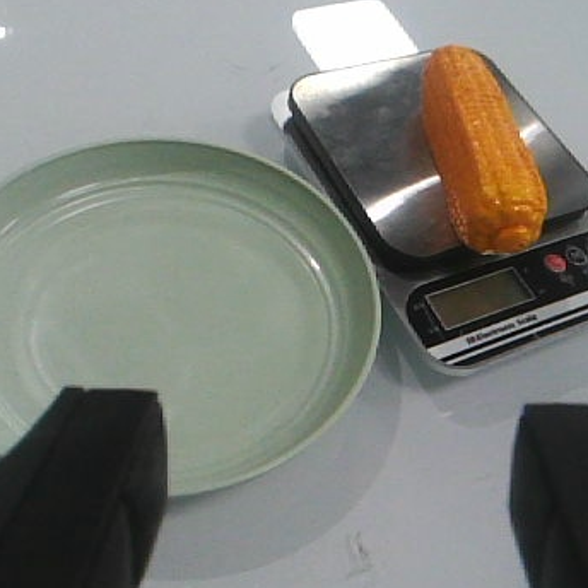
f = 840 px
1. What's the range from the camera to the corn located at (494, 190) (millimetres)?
388 millimetres
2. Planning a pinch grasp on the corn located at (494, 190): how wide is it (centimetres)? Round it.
4 centimetres
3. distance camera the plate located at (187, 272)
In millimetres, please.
415 millimetres
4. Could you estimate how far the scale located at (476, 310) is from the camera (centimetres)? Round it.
41 centimetres
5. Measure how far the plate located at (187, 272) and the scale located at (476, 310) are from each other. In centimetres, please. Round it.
14 centimetres
